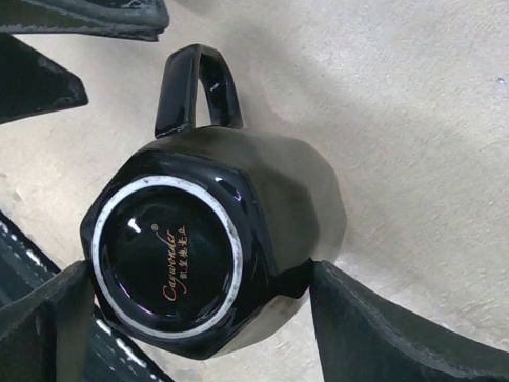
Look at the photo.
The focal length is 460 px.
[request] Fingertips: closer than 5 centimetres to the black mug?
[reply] Yep
